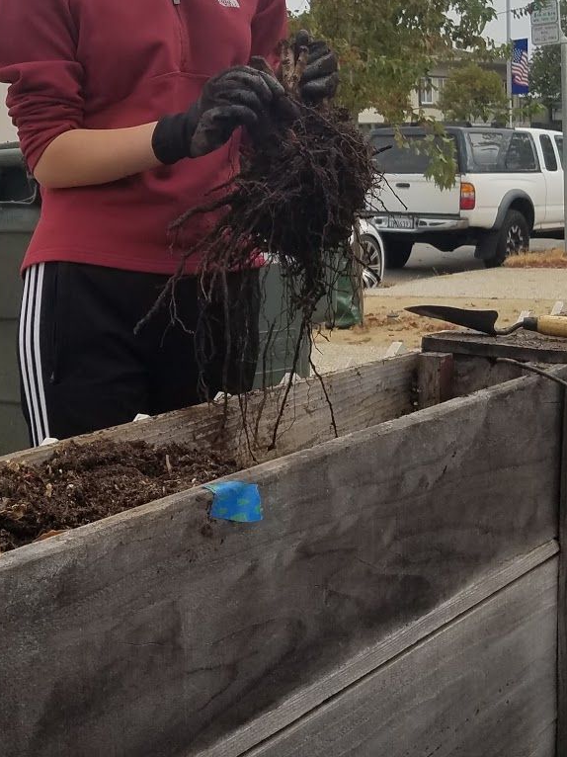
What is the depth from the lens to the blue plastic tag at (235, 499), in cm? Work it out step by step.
Edges: (208, 506), (263, 505)
Physical size across the line of sight ≈ 6.8 cm
Size in the image = √((263 − 208)² + (506 − 505)²) = 55 px
Focal length ≈ 1240 px
Distance from the camera = focal length × physical size ÷ size in the image = 1240 × 6.8 ÷ 55 = 153.3 cm
